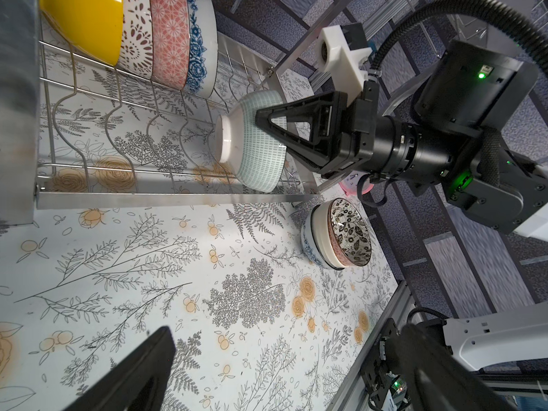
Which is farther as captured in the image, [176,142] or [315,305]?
[315,305]

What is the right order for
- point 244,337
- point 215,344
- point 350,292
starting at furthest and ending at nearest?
point 350,292, point 244,337, point 215,344

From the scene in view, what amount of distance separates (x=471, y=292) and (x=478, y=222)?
582mm

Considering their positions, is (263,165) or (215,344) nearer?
(263,165)

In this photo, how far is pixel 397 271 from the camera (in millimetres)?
742

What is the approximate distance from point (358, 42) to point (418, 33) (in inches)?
24.54

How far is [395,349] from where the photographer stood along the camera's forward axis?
1.495 ft

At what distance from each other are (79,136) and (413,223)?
0.796 meters

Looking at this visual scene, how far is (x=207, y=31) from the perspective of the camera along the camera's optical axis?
271mm

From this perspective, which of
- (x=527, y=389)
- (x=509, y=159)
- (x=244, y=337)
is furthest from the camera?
(x=527, y=389)

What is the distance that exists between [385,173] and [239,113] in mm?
160

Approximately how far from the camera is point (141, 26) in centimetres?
23.3

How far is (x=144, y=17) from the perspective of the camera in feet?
0.753

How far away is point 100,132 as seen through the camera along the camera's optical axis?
0.275 meters

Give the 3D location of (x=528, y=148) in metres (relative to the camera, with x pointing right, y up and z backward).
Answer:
(0.611, 0.128, -0.523)

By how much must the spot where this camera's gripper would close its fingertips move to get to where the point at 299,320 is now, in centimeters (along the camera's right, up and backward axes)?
(3.7, -12.3, -27.5)

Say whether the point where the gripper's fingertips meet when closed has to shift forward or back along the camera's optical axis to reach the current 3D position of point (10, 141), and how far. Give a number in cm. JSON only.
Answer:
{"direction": "forward", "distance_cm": 3.4}

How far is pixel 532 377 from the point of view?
1.805ft

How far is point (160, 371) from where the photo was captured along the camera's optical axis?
93 millimetres

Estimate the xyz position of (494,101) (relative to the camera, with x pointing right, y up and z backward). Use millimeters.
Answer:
(186, 82, -185)

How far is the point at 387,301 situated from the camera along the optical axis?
0.602m

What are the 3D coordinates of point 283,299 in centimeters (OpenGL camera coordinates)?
(1.6, -13.8, -36.4)

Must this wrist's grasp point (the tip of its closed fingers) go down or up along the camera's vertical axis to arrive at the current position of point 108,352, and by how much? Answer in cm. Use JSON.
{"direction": "down", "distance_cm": 7.1}

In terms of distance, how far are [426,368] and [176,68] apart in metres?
0.326

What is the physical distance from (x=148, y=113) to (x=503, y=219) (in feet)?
1.395

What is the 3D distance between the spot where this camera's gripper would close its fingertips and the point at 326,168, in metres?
0.161

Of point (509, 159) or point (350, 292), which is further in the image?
point (350, 292)
